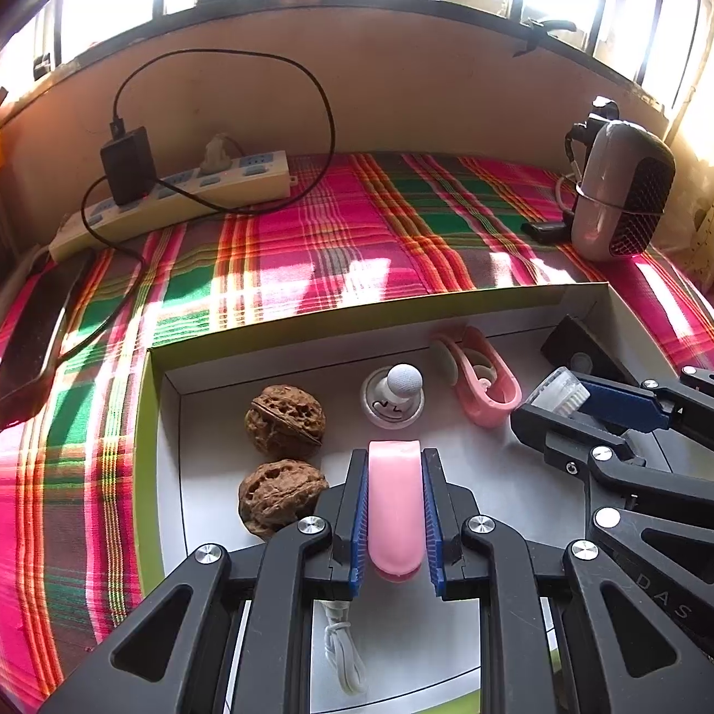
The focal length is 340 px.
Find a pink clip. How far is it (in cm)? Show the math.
Pixel: (489, 392)
Edges: (454, 386), (504, 362)
Size in the image = sqrt((504 - 454)^2 + (386 - 362)^2) = 55 px
Actual size: about 2.5 cm
Distance from the camera = focal length * actual size / size in the image = 340 * 2.5 / 55 = 15.5 cm
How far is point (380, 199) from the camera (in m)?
0.267
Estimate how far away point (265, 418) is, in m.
0.112
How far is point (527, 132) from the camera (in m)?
0.364
